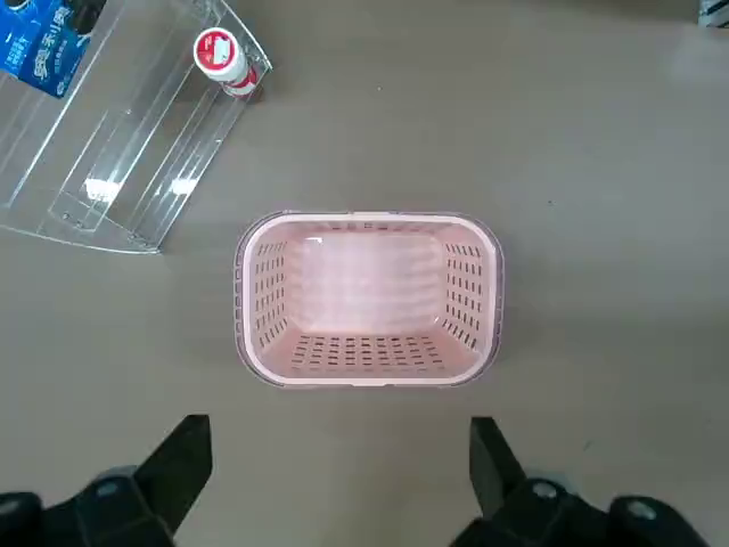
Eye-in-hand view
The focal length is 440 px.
Query: Is the blue carton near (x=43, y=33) left or right of the robot hand?
Result: left
Query: Is the gripper going to be short of the blue carton even after moving 10 centimeters in the direction it points? Write 1 for yes and 0 for no.
Result: 1
